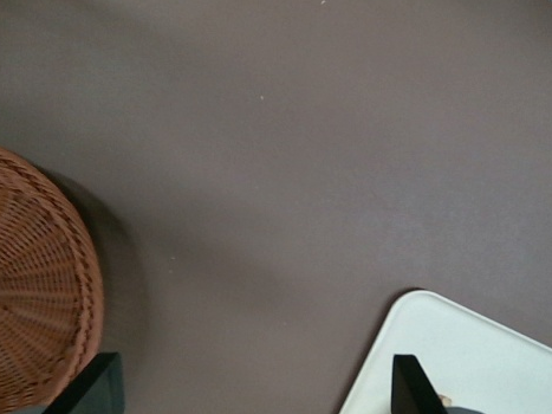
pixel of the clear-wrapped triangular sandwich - not visible
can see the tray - true
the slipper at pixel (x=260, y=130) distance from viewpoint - not in frame
